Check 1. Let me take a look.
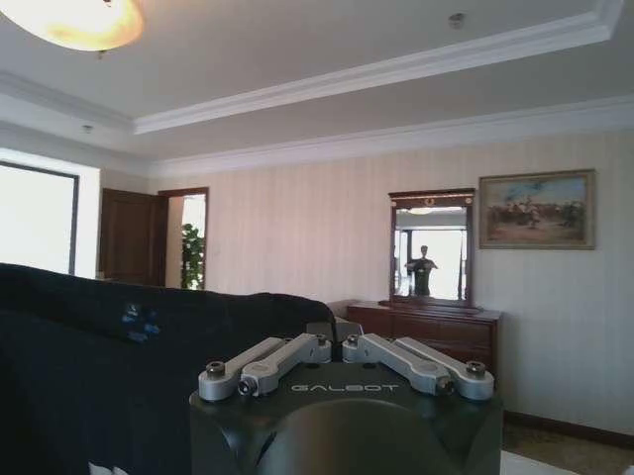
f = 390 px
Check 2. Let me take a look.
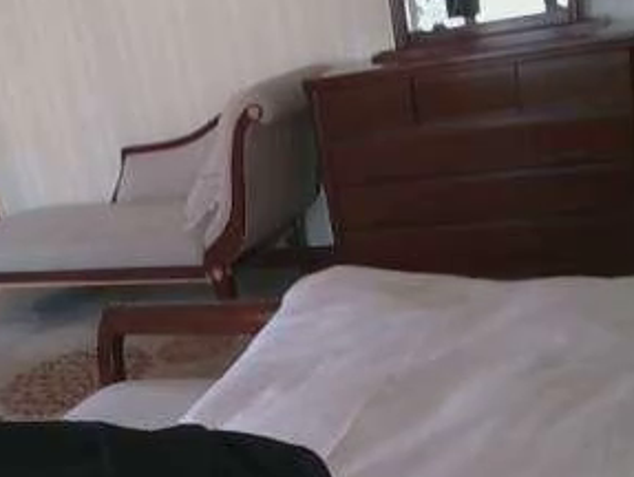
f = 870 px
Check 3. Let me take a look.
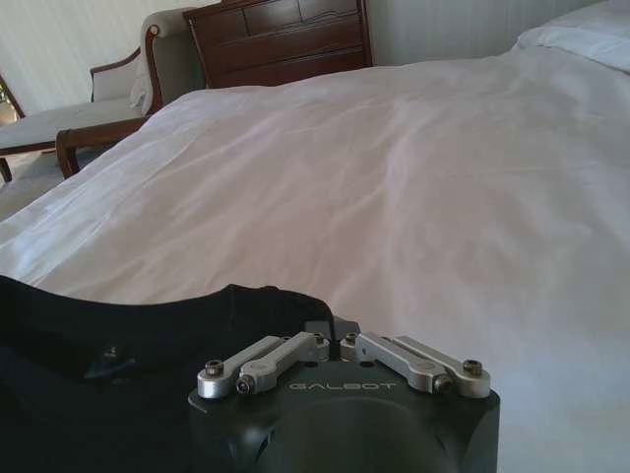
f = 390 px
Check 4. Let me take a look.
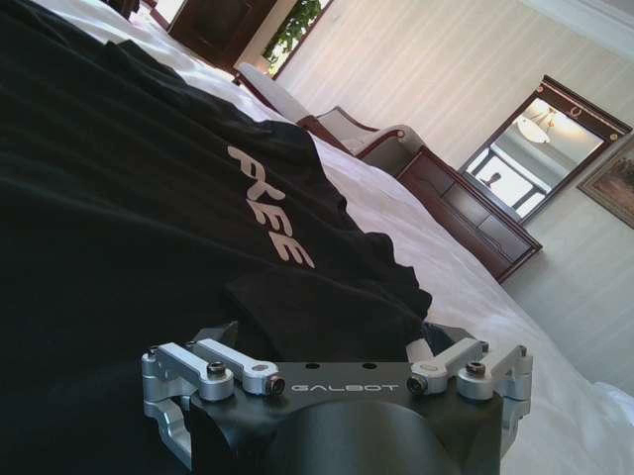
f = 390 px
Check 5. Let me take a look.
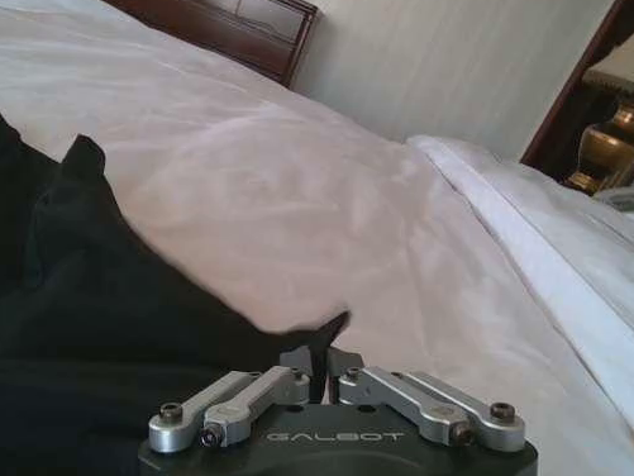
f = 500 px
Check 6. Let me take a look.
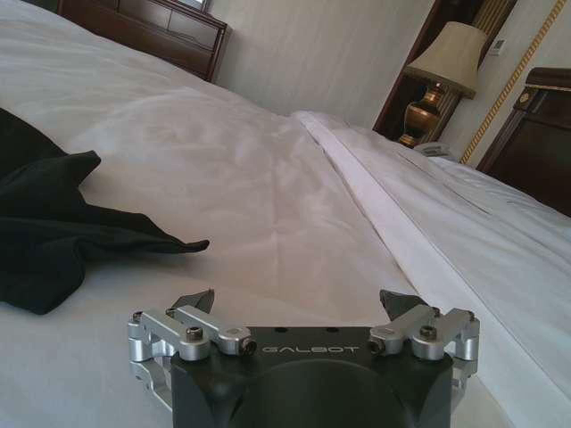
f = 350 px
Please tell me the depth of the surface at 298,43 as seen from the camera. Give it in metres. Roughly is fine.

3.0 meters

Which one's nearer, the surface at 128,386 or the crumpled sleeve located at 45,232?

The surface at 128,386

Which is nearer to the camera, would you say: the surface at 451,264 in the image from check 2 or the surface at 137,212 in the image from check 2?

The surface at 451,264 in the image from check 2

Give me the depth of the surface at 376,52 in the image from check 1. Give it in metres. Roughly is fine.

2.5 meters

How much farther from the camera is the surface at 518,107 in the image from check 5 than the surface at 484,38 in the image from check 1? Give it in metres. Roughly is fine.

0.9 meters

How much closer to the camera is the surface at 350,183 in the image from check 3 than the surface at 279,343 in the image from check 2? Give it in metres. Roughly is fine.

1.0 meters

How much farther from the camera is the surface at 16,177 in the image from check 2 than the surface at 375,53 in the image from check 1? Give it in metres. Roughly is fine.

1.9 meters

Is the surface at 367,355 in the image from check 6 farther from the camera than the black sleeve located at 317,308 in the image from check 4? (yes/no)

No

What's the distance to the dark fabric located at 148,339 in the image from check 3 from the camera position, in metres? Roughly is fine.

0.3 meters

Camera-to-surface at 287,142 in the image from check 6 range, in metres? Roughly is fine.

0.8 meters

